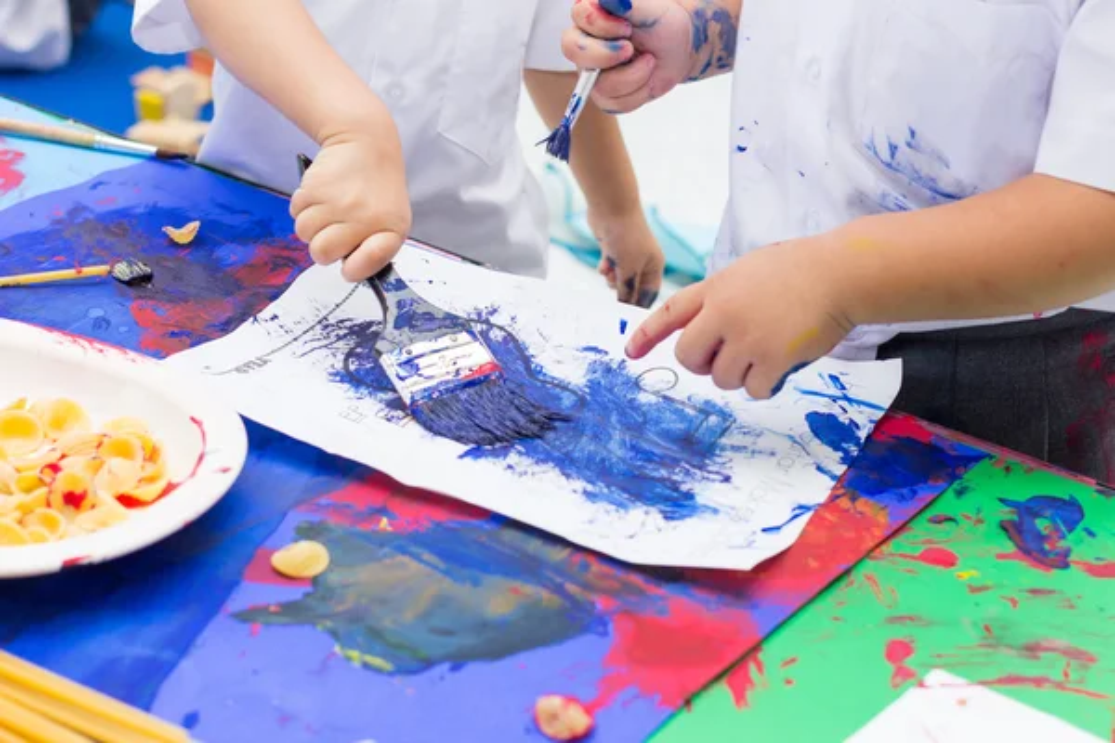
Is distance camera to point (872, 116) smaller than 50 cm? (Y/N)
N

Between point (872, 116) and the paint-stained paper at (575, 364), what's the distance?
171 mm

